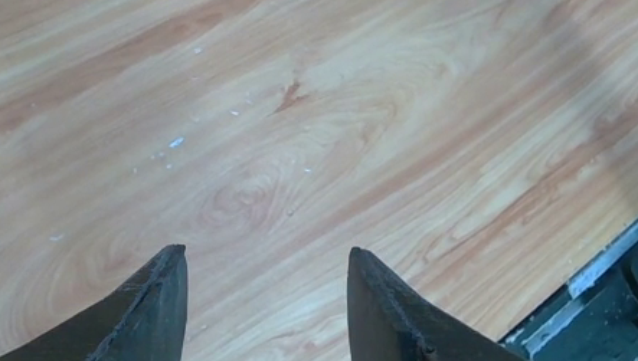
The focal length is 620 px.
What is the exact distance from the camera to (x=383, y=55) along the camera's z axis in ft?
1.301

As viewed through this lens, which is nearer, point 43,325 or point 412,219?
point 43,325

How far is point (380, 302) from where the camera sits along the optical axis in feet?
0.356

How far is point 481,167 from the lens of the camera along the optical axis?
0.421 m

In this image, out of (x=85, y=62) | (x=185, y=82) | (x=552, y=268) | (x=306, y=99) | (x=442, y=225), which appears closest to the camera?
(x=85, y=62)

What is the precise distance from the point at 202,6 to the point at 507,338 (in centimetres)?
28.4

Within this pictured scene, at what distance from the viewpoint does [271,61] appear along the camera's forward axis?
0.363 m

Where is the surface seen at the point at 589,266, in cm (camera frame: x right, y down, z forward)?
(18.9, 6.1, 45.2)

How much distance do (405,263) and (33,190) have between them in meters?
0.219

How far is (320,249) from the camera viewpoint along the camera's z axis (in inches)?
14.36

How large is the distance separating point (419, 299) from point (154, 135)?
0.245 meters

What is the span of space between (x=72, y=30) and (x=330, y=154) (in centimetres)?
16.0

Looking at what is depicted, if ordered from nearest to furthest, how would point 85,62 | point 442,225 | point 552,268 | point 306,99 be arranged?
point 85,62, point 306,99, point 442,225, point 552,268

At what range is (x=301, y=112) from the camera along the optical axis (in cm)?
36.8

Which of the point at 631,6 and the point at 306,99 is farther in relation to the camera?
the point at 631,6

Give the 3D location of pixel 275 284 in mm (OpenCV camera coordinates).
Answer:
(-25, 59, 351)

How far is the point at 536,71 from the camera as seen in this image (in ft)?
1.477

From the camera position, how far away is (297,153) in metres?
0.365

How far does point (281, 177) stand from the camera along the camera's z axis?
14.13 inches

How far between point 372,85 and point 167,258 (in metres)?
0.277

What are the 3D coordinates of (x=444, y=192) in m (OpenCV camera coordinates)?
(0.079, 0.007, 0.406)

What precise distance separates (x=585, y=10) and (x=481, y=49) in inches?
4.15

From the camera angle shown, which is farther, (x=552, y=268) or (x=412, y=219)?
(x=552, y=268)
